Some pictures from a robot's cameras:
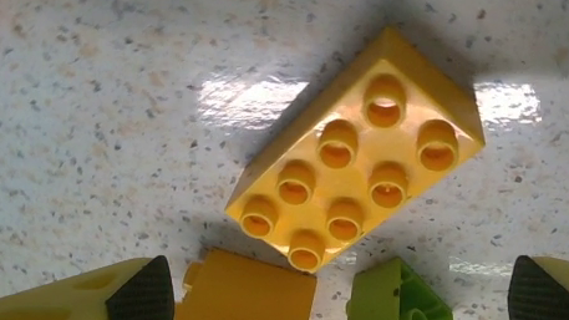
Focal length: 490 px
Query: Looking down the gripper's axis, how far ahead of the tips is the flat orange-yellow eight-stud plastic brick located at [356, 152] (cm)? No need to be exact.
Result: 3 centimeters
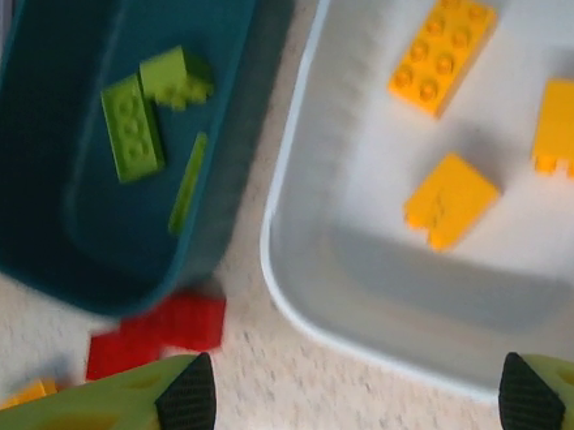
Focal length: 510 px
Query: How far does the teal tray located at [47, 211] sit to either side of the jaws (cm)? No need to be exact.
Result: Left 21 centimeters
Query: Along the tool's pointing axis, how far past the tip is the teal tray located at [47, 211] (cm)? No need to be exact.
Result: 24 centimeters
